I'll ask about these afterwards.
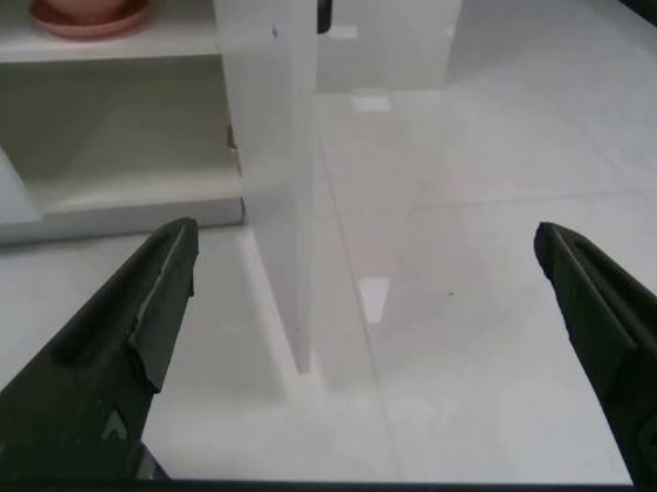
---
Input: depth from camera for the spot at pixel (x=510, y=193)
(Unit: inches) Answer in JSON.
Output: {"estimate_in": 43.6}
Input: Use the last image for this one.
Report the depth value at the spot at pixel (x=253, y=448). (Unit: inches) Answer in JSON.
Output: {"estimate_in": 27.2}
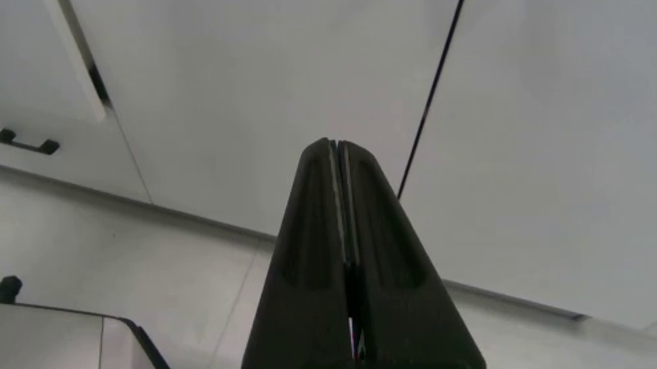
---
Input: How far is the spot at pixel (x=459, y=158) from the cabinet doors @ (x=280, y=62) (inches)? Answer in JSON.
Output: {"estimate_in": 9.1}
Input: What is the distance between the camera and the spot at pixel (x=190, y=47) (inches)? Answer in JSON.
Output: {"estimate_in": 17.8}
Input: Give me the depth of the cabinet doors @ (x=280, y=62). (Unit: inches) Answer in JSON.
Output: {"estimate_in": 17.6}
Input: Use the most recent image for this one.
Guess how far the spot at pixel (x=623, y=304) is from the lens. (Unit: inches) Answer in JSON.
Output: {"estimate_in": 26.5}
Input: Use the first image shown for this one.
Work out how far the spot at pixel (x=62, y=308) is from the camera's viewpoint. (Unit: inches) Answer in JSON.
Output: {"estimate_in": 32.4}
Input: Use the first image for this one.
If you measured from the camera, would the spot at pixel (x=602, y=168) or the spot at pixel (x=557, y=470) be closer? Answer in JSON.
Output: {"estimate": "spot at pixel (x=557, y=470)"}
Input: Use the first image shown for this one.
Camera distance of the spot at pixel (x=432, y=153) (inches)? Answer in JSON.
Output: {"estimate_in": 46.7}
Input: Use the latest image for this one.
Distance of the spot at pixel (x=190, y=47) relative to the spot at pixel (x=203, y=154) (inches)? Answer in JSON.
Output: {"estimate_in": 6.9}
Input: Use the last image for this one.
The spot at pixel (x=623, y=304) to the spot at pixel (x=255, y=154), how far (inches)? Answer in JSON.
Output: {"estimate_in": 23.1}
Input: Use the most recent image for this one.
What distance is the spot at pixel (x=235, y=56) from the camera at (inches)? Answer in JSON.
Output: {"estimate_in": 17.7}
